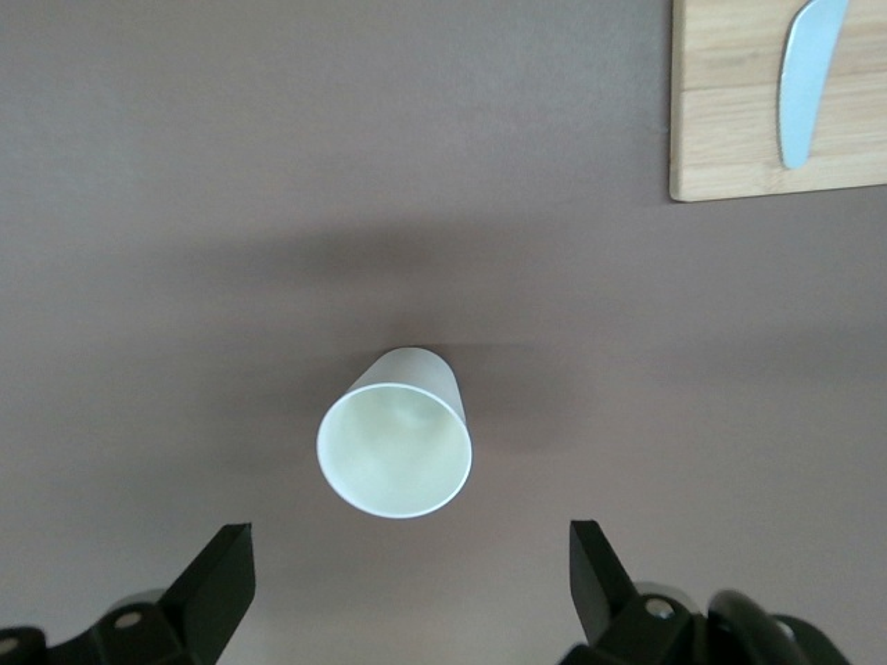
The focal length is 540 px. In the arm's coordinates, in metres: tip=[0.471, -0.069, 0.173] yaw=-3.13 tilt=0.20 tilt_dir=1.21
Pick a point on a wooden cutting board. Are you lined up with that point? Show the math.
Wooden cutting board: at (728, 45)
Spot straight below the gripper: (437, 392)
Gap right in the picture ≈ 0.142 m
Gap up in the picture ≈ 0.162 m
Picture right, in the arm's axes = (cos(yaw), sin(yaw)) = (cos(-3.13), sin(-3.13)) = (-1.000, -0.012)
Picture up, in the arm's axes = (-sin(yaw), cos(yaw)) = (0.012, -1.000)
Move = gap right × picture right + gap up × picture up = 0.142 × (-1.000, -0.012) + 0.162 × (0.012, -1.000) = (-0.140, -0.164) m
New position = tip + move = (0.471, -0.069) + (-0.140, -0.164) = (0.331, -0.233) m
Distance to move = √((-0.140)² + (-0.164)²) = 0.216 m
Lined up (within 0.02 m)? 0.216 ≥ 0.02, so no
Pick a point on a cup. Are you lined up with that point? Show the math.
Cup: at (395, 409)
Spot straight below the gripper: (437, 392)
Gap right in the picture ≈ -0.031 m
Gap up in the picture ≈ -0.038 m
Picture right, in the arm's axes = (cos(yaw), sin(yaw)) = (cos(-3.13), sin(-3.13)) = (-1.000, -0.012)
Picture up, in the arm's axes = (-sin(yaw), cos(yaw)) = (0.012, -1.000)
Move = gap right × picture right + gap up × picture up = -0.031 × (-1.000, -0.012) + (-0.038) × (0.012, -1.000) = (0.031, 0.038) m
New position = tip + move = (0.471, -0.069) + (0.031, 0.038) = (0.502, -0.031) m
Distance to move = √(0.031² + 0.038²) = 0.049 m
Lined up (within 0.02 m)? 0.049 ≥ 0.02, so no
